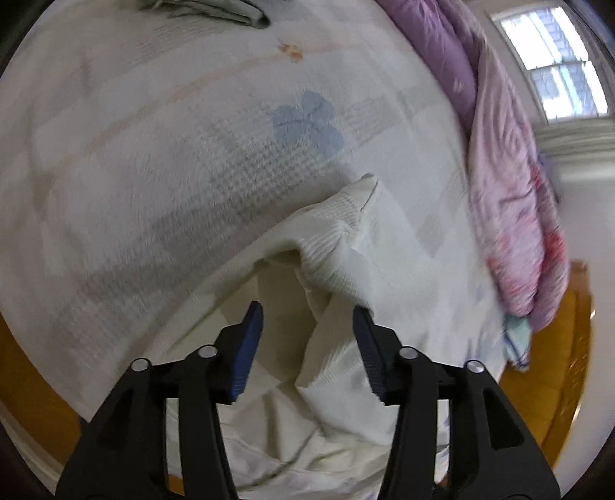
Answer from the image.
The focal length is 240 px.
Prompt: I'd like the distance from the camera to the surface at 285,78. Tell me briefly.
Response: The surface at 285,78 is at a depth of 219 mm.

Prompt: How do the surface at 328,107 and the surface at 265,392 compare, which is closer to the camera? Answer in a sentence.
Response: Of the surface at 328,107 and the surface at 265,392, nearest the camera position is the surface at 265,392.

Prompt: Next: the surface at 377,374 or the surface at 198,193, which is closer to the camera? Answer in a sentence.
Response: Of the two, the surface at 377,374 and the surface at 198,193, the one nearest the camera is the surface at 377,374.

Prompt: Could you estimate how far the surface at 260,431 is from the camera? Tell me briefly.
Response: The depth of the surface at 260,431 is 193 mm.

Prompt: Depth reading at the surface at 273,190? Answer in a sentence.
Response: From the viewpoint of this photo, the surface at 273,190 is 216 mm away.

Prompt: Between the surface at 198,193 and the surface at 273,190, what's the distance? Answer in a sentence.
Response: The surface at 198,193 and the surface at 273,190 sit about 70 mm from each other.

